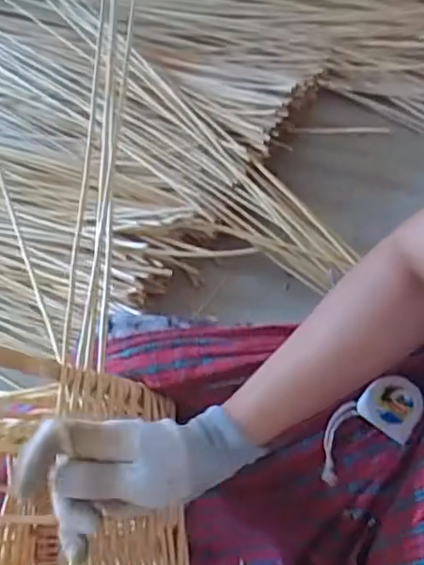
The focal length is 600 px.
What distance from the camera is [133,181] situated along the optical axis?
1.092 meters

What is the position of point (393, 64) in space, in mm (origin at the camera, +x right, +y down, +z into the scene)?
(368, -442, 1231)

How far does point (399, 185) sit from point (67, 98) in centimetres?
66.7

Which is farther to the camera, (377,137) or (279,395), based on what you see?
(377,137)

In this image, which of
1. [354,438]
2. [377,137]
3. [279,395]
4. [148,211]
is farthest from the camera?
[377,137]

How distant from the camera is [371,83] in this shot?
1.227 meters

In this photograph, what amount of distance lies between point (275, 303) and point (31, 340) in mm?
425

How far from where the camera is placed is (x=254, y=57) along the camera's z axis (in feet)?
4.188

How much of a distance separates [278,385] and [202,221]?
603mm

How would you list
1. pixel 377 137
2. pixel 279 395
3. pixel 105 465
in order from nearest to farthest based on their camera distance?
pixel 105 465, pixel 279 395, pixel 377 137

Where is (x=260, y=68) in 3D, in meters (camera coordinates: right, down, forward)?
(0.100, -0.437, 1.252)

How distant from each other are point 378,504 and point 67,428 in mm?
280

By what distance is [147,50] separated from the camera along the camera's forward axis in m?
1.270

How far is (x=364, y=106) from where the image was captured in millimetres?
1218

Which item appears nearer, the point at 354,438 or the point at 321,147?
the point at 354,438

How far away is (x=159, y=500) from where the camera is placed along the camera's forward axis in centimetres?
43.1

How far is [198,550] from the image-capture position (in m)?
0.827

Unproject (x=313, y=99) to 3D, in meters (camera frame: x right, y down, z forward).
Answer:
(0.199, -0.357, 1.193)

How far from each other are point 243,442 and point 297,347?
86mm

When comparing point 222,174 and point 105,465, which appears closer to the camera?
point 105,465

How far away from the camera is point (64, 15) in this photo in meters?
1.331

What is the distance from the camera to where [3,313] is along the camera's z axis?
1.043 meters

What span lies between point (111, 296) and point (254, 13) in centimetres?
73.2
